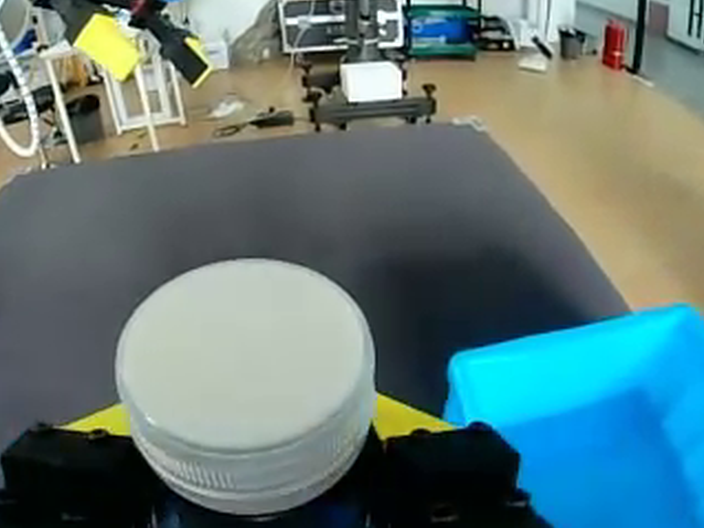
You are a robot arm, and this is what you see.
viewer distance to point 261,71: 12 ft
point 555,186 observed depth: 7 ft
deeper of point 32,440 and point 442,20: point 442,20
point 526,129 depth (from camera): 8 ft
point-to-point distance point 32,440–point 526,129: 9 ft
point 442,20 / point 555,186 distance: 8 ft
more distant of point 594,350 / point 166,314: point 594,350
